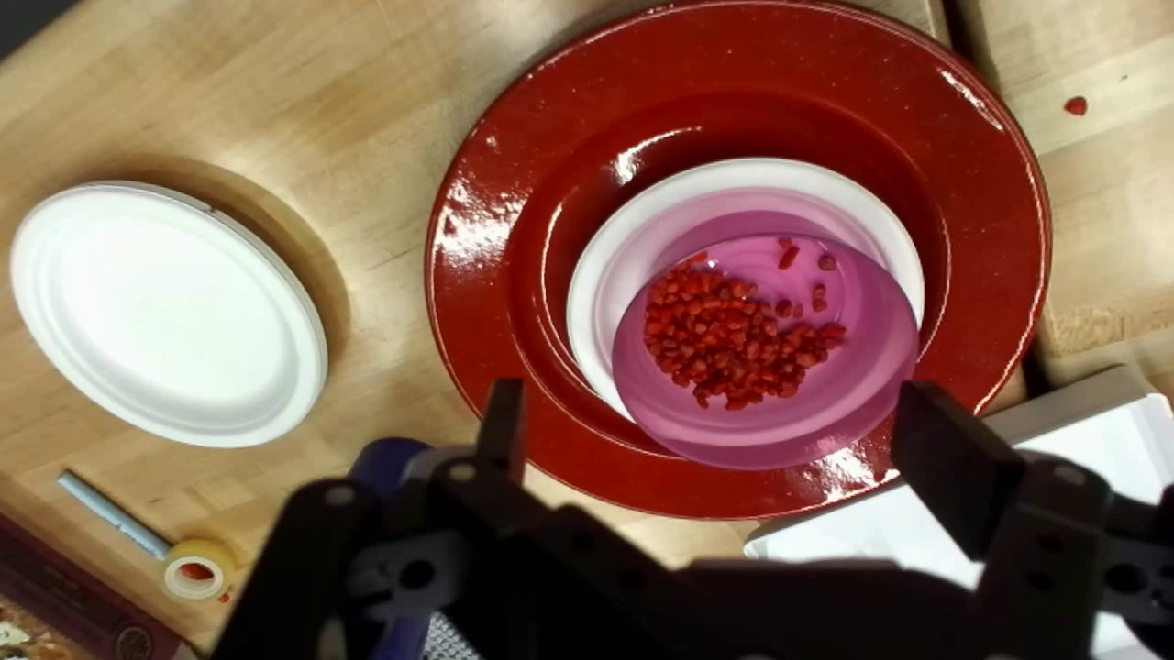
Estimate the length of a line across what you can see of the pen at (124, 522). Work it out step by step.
Physical size ≈ 8.4 cm
Edges: (60, 475), (166, 553)
Apparent size = √((166 - 60)² + (553 - 475)²) = 132 px
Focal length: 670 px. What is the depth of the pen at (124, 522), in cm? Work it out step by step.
Depth = focal length × physical size / apparent size = 670 × 8.4 / 132 = 42.6 cm
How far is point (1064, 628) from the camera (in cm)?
7.4
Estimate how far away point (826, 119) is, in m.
0.253
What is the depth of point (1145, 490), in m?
0.329
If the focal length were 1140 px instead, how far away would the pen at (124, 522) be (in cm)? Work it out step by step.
Depth = focal length × physical size / apparent size = 1140 × 8.4 / 132 = 72.5 cm
